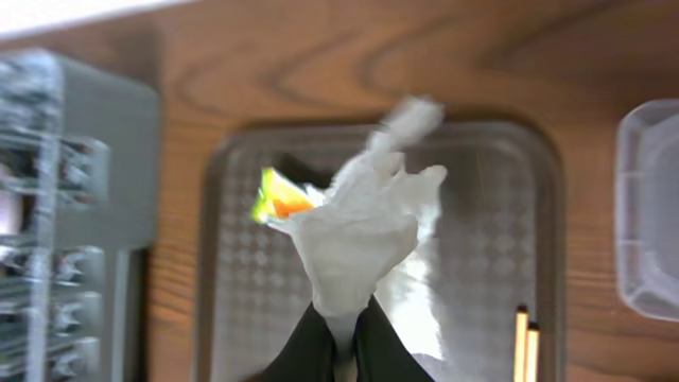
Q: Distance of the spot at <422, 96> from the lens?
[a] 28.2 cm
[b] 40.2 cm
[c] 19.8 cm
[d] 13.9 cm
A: [a]
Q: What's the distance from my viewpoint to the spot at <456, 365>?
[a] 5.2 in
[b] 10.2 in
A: [b]
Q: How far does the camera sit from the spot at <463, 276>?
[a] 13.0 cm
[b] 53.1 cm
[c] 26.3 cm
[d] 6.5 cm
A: [c]
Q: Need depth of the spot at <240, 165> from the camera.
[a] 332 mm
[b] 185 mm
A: [a]
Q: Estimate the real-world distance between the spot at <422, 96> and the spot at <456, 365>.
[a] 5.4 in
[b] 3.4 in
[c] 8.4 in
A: [c]
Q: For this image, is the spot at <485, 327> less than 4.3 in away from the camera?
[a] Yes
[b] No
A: [b]
